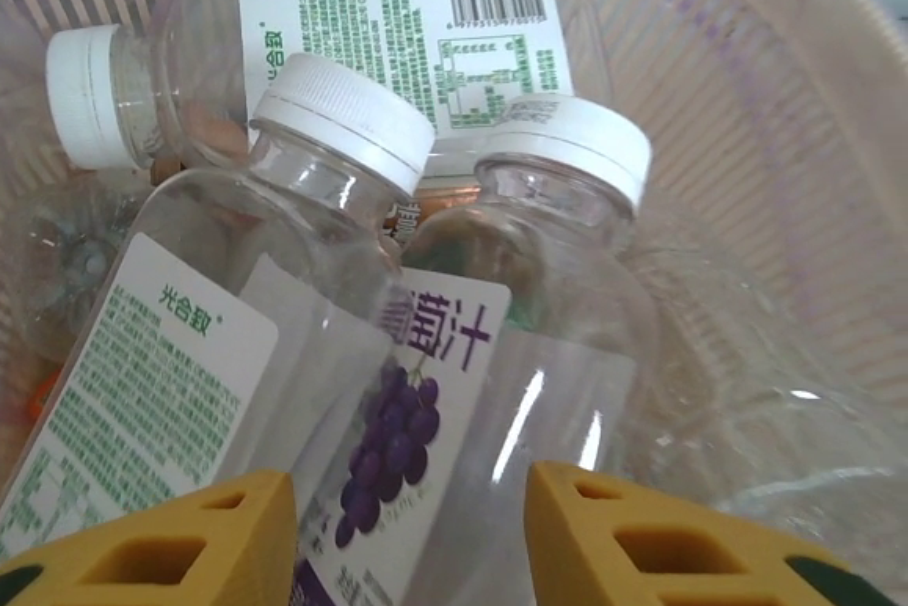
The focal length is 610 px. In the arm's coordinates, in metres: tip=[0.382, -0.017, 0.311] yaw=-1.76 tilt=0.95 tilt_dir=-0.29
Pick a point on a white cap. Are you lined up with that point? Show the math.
White cap: pixel (317, 98)
Spot straight below the gripper: (380, 515)
Gap right in the image ≈ -0.019 m
Gap up in the image ≈ 0.077 m
Image right, in the arm's axes = (cos(yaw), sin(yaw)) = (cos(-1.76), sin(-1.76)) = (-0.188, -0.982)
Image up, in the arm's axes = (-sin(yaw), cos(yaw)) = (0.982, -0.188)
Move = gap right · image right + gap up · image up = -0.019 · (-0.188, -0.982) + 0.077 · (0.982, -0.188) = (0.079, 0.004) m
New position = tip + move = (0.382, -0.017) + (0.079, 0.004) = (0.461, -0.013) m
Distance to move = √(0.079² + 0.004²) = 0.079 m
Lined up (within 0.02 m)? 0.079 ≥ 0.02, so no
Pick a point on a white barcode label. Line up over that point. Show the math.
White barcode label: pixel (491, 3)
Spot straight below the gripper: (380, 515)
Gap right in the image ≈ 0.027 m
Gap up in the image ≈ 0.135 m
Image right, in the arm's axes = (cos(yaw), sin(yaw)) = (cos(-1.76), sin(-1.76)) = (-0.188, -0.982)
Image up, in the arm's axes = (-sin(yaw), cos(yaw)) = (0.982, -0.188)
Move = gap right · image right + gap up · image up = 0.027 · (-0.188, -0.982) + 0.135 · (0.982, -0.188) = (0.127, -0.052) m
New position = tip + move = (0.382, -0.017) + (0.127, -0.052) = (0.509, -0.069) m
Distance to move = √(0.127² + (-0.052)²) = 0.137 m
Already lined up (within 0.02 m)? 0.137 ≥ 0.02, so no
